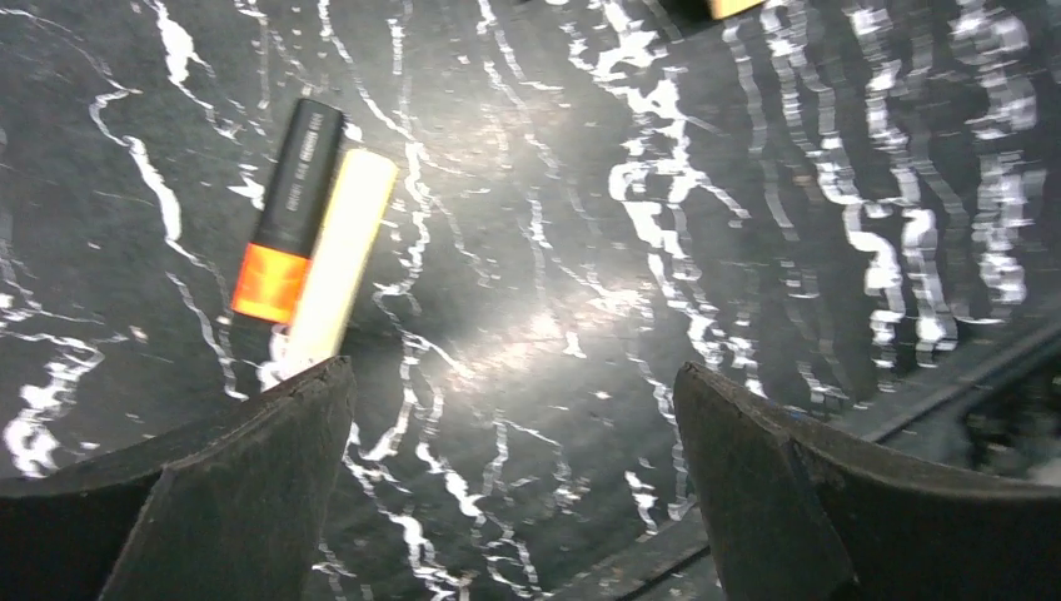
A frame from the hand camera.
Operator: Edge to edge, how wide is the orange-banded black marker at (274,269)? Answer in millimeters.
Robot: 26 mm
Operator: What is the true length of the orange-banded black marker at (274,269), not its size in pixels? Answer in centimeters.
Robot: 10.5 cm
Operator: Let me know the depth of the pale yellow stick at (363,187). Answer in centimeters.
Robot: 25.9 cm
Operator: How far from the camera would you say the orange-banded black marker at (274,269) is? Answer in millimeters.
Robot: 251 mm
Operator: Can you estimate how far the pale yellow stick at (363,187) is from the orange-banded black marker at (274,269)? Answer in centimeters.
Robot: 5.7 cm
